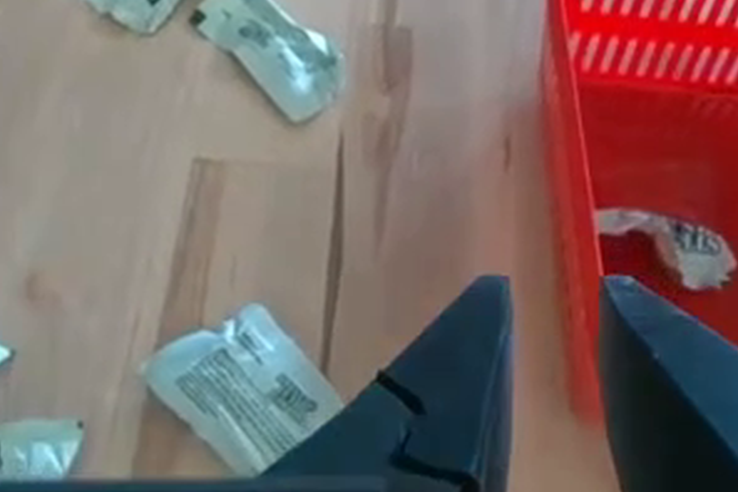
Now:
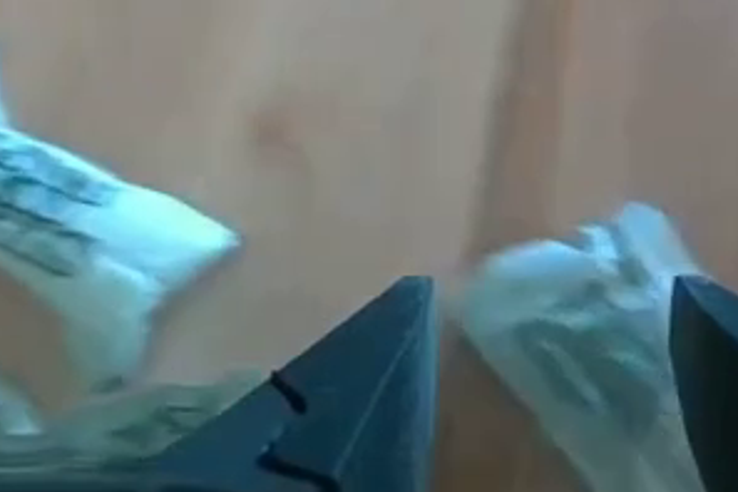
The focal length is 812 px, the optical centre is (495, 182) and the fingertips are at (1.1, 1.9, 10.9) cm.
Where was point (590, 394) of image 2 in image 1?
[220, 409]
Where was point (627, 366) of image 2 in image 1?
[240, 392]
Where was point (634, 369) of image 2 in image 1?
[244, 392]
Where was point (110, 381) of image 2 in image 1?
out of view
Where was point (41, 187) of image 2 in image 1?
out of view
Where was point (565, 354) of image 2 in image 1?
[204, 390]
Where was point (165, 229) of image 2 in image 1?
out of view
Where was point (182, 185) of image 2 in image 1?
out of view
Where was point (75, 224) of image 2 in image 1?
out of view
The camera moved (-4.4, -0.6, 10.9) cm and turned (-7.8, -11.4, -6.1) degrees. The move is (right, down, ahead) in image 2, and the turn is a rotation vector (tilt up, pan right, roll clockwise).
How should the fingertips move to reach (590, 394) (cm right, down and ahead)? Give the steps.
Match in image 1: (220, 409)
Lens distortion: small
Without the rotation = (220, 409) rotated by (7.8, 11.4, 6.1) degrees = (380, 266)
Shift in x = 380 - 590 = -210 px
Pixels from centre = 380 - 495 = -115 px
Depth = (focal length × move right - pixels from centre × move ahead) / shift = (812 × (-4.4) - (-115) × 10.9) / (-210) = (-3572.8 - (-1253.5)) / (-210) = -2319.3 / (-210) = 11.0 cm
Right of the camera = (x - centre x) × depth / focal length = (590 - 495) × 11.0 / 812 = 1.3 cm
Down from the camera = (y - centre y) × depth / focal length = (394 - 182) × 11.0 / 812 = 2.9 cm
From the fingertips = (right, down, depth) - fingertips = (1.3, 2.9, 11.0) - (1.1, 1.9, 10.9) = (0.2, 1.0, 0.1) cm
Would the fingertips close on that exact spot? yes
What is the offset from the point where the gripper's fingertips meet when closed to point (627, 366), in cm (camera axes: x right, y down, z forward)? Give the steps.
Match in image 1: (240, 392)
Lens distortion: small
Without the rotation = (240, 392) rotated by (7.8, 11.4, 6.1) degrees = (399, 253)
Shift in x = 399 - 627 = -228 px
Pixels from centre = 399 - 495 = -96 px
Depth = (focal length × move right - pixels from centre × move ahead) / shift = (812 × (-4.4) - (-96) × 10.9) / (-228) = (-3572.8 - (-1046.4)) / (-228) = -2526.4 / (-228) = 11.1 cm
Right of the camera = (x - centre x) × depth / focal length = (627 - 495) × 11.1 / 812 = 1.8 cm
Down from the camera = (y - centre y) × depth / focal length = (366 - 182) × 11.1 / 812 = 2.5 cm
From the fingertips = (right, down, depth) - fingertips = (1.8, 2.5, 11.1) - (1.1, 1.9, 10.9) = (0.7, 0.6, 0.2) cm
Would the fingertips close on that exact spot? yes
